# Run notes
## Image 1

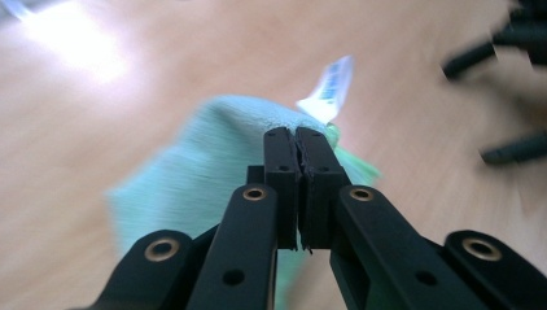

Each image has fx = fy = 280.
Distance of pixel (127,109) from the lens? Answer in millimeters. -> 243 millimeters
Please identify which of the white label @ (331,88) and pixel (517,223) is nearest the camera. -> pixel (517,223)
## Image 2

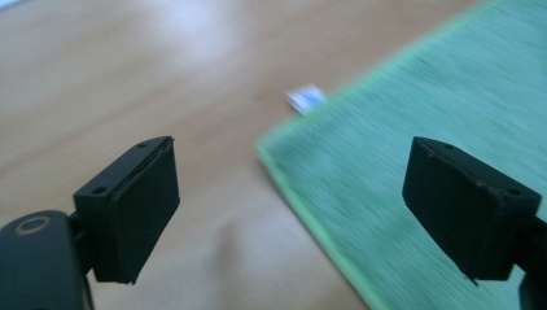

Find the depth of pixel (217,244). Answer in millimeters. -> 138 millimeters
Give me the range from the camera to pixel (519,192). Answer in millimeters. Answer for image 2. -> 65 millimeters
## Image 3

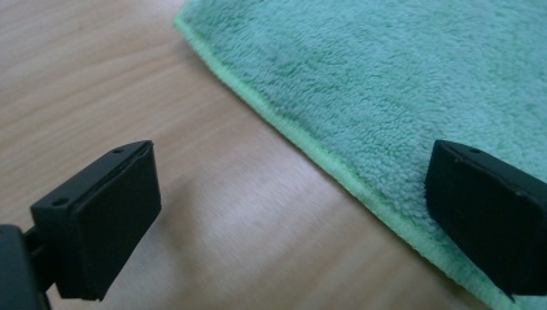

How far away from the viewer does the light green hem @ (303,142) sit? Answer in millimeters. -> 99 millimeters
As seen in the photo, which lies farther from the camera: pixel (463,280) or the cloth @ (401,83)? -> the cloth @ (401,83)
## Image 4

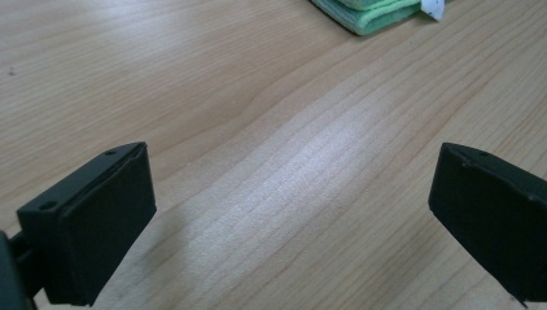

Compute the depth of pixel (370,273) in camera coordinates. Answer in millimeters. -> 106 millimeters
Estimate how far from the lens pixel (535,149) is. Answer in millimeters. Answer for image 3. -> 93 millimeters
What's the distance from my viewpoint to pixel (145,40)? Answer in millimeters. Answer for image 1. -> 289 millimeters
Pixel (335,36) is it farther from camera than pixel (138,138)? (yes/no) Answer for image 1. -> yes
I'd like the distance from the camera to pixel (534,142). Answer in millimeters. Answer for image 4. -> 144 millimeters
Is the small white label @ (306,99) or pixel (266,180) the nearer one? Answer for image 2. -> pixel (266,180)
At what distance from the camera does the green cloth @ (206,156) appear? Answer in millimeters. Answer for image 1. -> 216 millimeters
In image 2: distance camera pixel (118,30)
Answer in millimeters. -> 220 millimeters
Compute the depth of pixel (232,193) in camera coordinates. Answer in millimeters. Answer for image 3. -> 104 millimeters
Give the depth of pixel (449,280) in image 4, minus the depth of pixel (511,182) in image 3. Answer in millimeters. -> 44 millimeters
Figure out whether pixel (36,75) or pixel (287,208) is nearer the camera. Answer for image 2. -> pixel (287,208)
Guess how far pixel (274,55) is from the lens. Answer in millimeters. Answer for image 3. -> 109 millimeters
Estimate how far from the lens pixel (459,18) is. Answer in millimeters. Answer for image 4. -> 195 millimeters
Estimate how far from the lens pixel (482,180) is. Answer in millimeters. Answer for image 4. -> 69 millimeters
